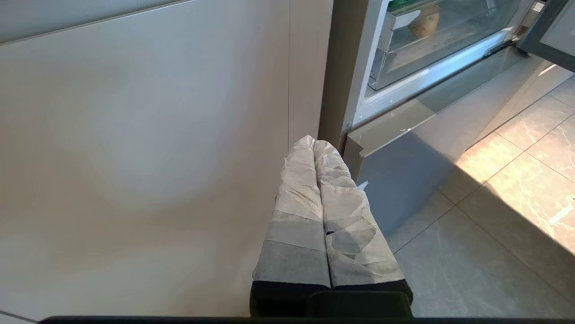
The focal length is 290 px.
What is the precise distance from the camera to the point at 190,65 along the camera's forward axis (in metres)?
0.296

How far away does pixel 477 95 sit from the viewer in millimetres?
646

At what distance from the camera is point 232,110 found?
1.202 ft

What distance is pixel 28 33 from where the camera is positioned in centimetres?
21.7

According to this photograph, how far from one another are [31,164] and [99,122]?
68 mm

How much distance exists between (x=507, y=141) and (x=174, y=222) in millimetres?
1707

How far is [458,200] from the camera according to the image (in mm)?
1303

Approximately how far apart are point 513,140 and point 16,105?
189.6 cm

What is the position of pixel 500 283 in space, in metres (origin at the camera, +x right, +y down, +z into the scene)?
(0.821, 0.442, 1.104)

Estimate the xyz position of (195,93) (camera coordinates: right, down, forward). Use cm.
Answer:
(-9.8, -8.0, 32.0)

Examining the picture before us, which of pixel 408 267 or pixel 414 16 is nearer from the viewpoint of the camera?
pixel 414 16

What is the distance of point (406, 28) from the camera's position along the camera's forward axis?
17.62 inches

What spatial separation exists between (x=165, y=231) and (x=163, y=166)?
132mm

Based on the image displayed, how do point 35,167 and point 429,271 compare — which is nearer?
point 35,167

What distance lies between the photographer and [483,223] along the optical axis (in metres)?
1.243

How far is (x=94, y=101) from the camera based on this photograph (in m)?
0.265
